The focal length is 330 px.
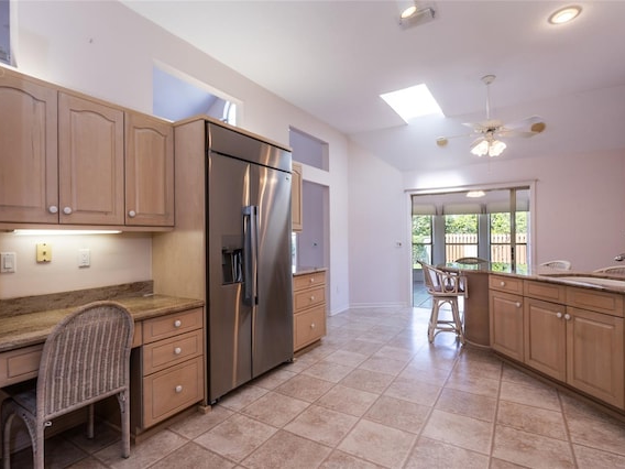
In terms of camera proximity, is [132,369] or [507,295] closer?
[132,369]

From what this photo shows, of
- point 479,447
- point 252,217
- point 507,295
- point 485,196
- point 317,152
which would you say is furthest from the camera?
point 485,196

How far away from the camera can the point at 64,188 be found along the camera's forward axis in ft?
6.26

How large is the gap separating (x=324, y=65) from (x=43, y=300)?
3.16 metres

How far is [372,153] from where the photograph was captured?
5871mm

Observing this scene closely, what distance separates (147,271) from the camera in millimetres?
2677

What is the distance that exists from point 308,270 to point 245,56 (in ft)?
7.52

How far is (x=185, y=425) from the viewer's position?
7.31ft

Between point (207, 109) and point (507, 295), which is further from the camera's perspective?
point (207, 109)

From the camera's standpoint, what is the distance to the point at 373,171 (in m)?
5.90

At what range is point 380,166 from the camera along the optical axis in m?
5.90

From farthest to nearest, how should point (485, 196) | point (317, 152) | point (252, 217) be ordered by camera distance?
point (485, 196) → point (317, 152) → point (252, 217)

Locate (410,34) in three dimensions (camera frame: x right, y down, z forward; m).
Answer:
(0.87, -1.77, 2.93)

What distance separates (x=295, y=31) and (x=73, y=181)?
2.14 metres

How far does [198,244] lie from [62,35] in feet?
5.43

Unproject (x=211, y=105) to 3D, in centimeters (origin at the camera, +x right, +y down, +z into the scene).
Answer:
(-201, -257, 659)

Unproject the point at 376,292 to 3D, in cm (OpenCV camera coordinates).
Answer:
(114, 102, 588)

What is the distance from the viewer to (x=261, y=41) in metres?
3.02

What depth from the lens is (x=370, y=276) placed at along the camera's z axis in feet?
19.3

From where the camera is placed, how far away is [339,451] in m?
1.94

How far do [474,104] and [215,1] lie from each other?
3457mm

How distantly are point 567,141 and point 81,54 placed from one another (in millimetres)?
5724

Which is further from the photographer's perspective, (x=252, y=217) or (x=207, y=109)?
(x=207, y=109)
